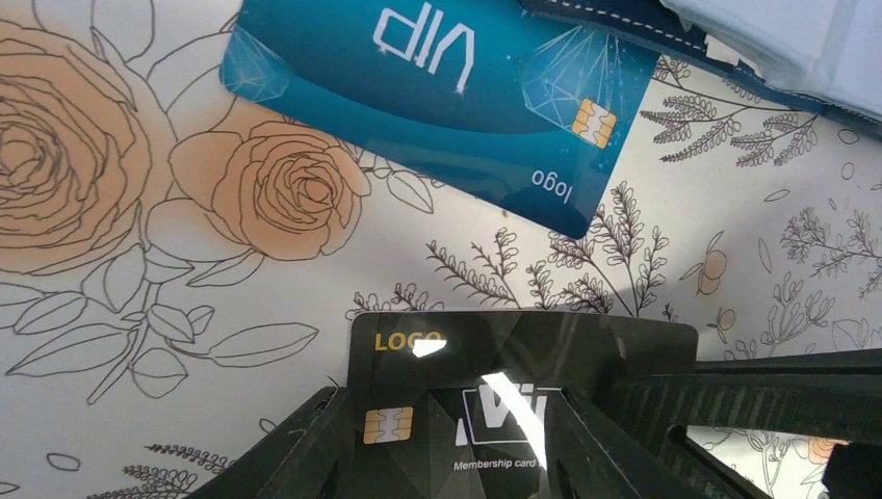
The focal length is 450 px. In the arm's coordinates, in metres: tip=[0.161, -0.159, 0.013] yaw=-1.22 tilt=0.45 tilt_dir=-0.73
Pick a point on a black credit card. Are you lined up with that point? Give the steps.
Black credit card: pixel (520, 353)
Going straight down, the gripper lands at: (434, 388)
Error right in the picture ≈ 0.023 m
Error up in the picture ≈ 0.004 m
Picture right, in the arm's axes = (cos(yaw), sin(yaw)) = (cos(-1.22), sin(-1.22)) = (0.344, -0.939)
Picture up, in the arm's axes = (-sin(yaw), cos(yaw)) = (0.939, 0.344)
Move = error right × picture right + error up × picture up = 0.023 × (0.344, -0.939) + 0.004 × (0.939, 0.344) = (0.012, -0.020) m
Goal = tip + move = (0.161, -0.159) + (0.012, -0.020) = (0.173, -0.179) m
Length of the move = √(0.012² + (-0.020)²) = 0.023 m
Lined up (within 0.02 m)? 0.023 ≥ 0.02, so no
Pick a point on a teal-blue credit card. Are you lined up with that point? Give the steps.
Teal-blue credit card: pixel (416, 94)
Going straight down, the gripper lands at: (434, 388)
Error right in the picture ≈ -0.002 m
Error up in the picture ≈ 0.065 m
Picture right, in the arm's axes = (cos(yaw), sin(yaw)) = (cos(-1.22), sin(-1.22)) = (0.344, -0.939)
Picture up, in the arm's axes = (-sin(yaw), cos(yaw)) = (0.939, 0.344)
Move = error right × picture right + error up × picture up = -0.002 × (0.344, -0.939) + 0.065 × (0.939, 0.344) = (0.060, 0.024) m
Goal = tip + move = (0.161, -0.159) + (0.060, 0.024) = (0.221, -0.135) m
Length of the move = √(0.060² + 0.024²) = 0.065 m
Lined up (within 0.02 m)? 0.065 ≥ 0.02, so no
